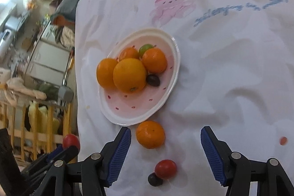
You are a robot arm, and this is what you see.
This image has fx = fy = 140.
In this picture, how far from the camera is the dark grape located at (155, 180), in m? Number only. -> 0.172
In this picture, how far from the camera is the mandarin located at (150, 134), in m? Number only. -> 0.185
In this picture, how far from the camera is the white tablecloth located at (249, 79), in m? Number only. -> 0.147
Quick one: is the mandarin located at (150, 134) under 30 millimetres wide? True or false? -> False.
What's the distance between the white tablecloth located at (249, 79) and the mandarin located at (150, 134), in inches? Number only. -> 5.9
